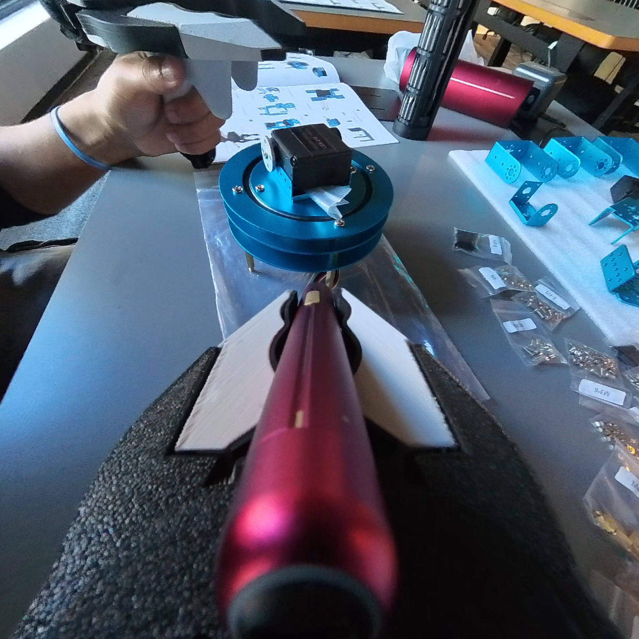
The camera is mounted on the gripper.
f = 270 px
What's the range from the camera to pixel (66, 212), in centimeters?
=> 131.7
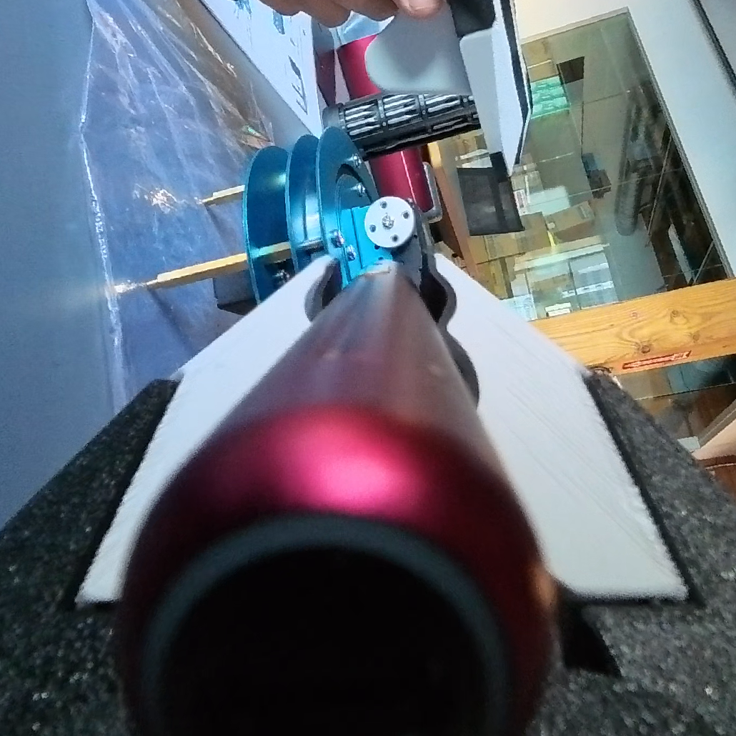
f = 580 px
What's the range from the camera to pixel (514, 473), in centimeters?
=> 7.7
